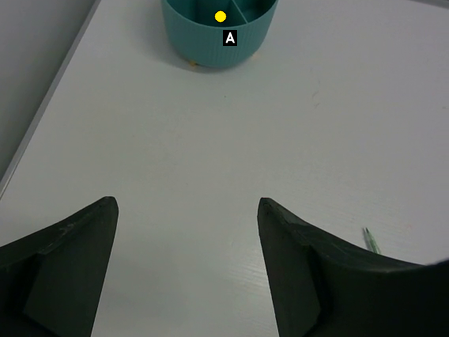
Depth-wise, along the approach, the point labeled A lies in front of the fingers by 12.4 in.
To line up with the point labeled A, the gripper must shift right.
